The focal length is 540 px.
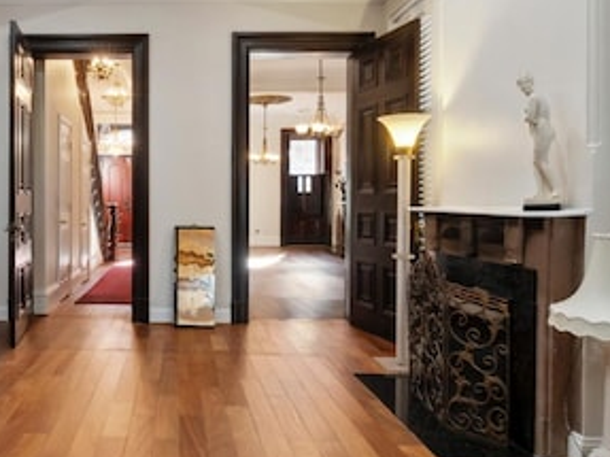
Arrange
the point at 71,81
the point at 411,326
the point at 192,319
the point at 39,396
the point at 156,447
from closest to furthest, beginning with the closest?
the point at 156,447 → the point at 39,396 → the point at 411,326 → the point at 192,319 → the point at 71,81

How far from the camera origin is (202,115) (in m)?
4.76

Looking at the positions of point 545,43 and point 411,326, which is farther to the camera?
point 411,326

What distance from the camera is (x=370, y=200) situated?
491 centimetres

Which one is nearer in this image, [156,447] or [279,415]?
[156,447]

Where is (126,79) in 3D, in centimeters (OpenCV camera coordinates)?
(-291, -241, 820)

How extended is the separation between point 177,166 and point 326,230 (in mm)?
9374

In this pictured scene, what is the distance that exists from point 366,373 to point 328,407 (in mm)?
728

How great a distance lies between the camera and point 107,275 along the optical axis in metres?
7.73

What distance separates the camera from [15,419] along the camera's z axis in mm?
2463

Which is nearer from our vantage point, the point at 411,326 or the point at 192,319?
the point at 411,326

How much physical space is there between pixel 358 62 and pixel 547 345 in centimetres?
319

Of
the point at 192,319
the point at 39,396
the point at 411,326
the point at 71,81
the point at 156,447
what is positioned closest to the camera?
the point at 156,447

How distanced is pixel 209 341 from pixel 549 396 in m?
2.34

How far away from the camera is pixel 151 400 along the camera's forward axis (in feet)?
9.56

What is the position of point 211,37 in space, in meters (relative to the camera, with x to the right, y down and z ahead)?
(-0.88, -1.73, 4.76)

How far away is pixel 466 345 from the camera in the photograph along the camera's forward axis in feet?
9.85

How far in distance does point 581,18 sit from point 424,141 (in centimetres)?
186

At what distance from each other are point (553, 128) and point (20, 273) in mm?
3599

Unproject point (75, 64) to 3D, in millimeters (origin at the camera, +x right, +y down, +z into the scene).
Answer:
(-2825, -2021, 6071)

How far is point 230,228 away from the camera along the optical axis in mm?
4849

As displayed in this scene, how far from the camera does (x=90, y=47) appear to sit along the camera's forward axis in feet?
14.8

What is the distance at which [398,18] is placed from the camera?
15.9 ft
